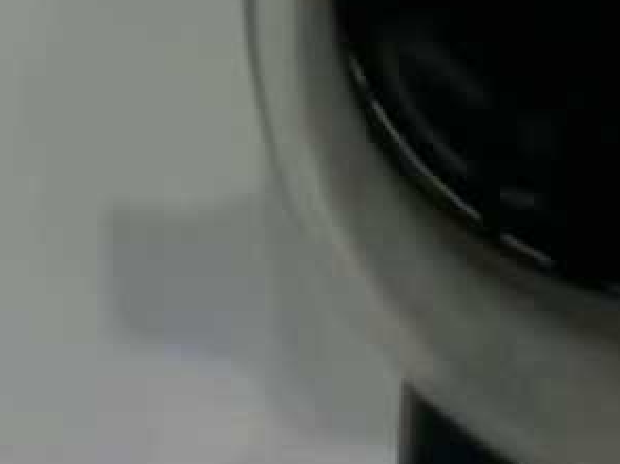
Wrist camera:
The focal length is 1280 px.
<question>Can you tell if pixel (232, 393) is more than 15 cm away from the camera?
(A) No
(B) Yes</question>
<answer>(B) Yes</answer>
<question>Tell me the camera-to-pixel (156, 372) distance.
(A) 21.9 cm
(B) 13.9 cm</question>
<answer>(A) 21.9 cm</answer>
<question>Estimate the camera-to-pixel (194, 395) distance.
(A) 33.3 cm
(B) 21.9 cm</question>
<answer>(B) 21.9 cm</answer>
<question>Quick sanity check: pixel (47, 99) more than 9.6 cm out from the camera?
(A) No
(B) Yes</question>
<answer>(B) Yes</answer>
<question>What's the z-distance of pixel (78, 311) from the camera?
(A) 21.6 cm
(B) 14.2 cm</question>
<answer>(A) 21.6 cm</answer>
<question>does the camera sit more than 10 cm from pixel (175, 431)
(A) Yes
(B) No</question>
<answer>(A) Yes</answer>
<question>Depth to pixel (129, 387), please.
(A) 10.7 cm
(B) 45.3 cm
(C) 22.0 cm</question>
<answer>(C) 22.0 cm</answer>
